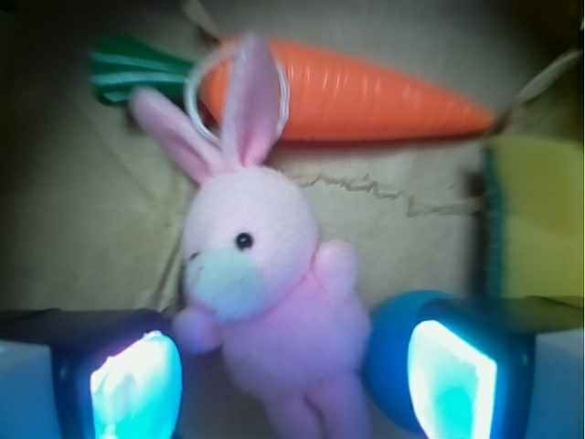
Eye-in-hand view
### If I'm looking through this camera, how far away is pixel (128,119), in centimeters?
10.2

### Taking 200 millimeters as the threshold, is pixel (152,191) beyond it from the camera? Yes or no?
No

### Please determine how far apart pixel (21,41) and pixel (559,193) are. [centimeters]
18.6

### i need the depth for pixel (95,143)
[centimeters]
10.2

